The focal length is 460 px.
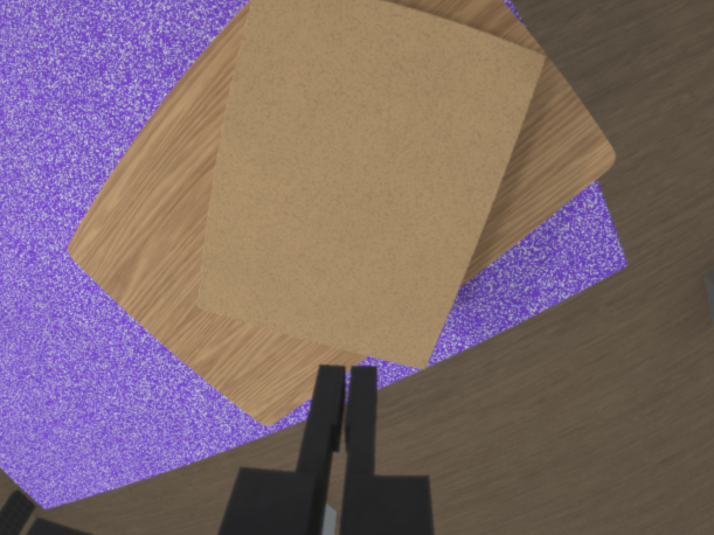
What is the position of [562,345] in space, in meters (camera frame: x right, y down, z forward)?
(0.696, 0.266, 1.432)

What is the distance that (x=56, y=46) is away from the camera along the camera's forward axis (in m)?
0.304

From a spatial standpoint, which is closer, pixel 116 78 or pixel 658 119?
pixel 116 78

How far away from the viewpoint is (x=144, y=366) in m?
0.437

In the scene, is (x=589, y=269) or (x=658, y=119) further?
(x=658, y=119)

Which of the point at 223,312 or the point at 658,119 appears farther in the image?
the point at 658,119

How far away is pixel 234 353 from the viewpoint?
0.415 metres

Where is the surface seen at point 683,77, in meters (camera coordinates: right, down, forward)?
(0.946, -0.561, 1.018)

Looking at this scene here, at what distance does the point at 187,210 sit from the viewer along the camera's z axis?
357 millimetres

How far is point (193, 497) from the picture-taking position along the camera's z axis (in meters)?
1.976

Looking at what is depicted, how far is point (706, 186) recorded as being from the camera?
1.145 metres

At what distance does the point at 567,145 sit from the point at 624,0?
107.6 cm

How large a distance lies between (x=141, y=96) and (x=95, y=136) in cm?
5.9

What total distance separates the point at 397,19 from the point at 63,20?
291 millimetres

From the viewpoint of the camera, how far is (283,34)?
0.232 meters

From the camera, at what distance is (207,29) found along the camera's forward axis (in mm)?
296

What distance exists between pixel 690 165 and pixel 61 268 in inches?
60.75

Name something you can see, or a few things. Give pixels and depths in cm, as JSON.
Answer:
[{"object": "box", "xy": [358, 168], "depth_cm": 26.2}]
